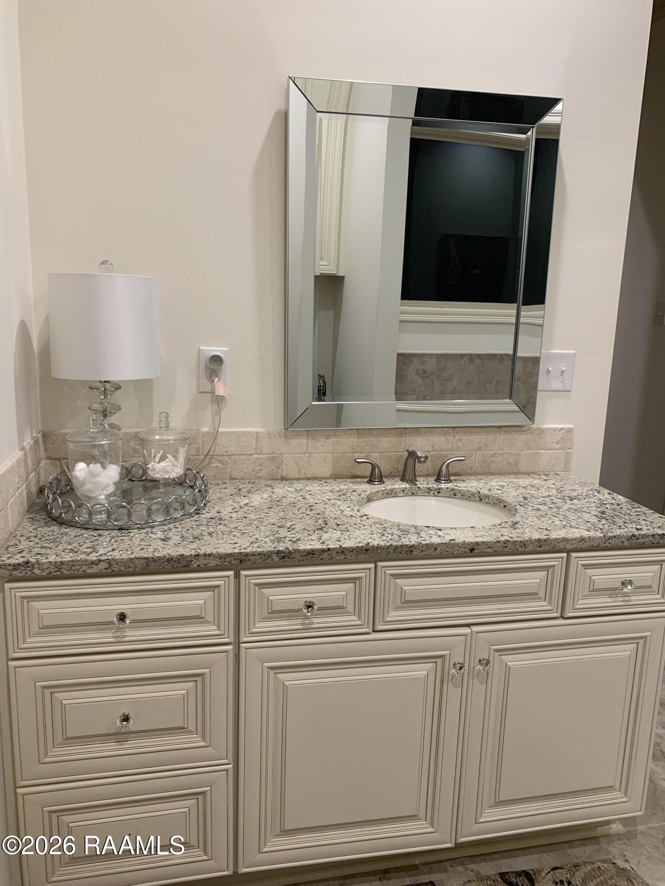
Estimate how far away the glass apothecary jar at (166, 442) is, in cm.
172.8
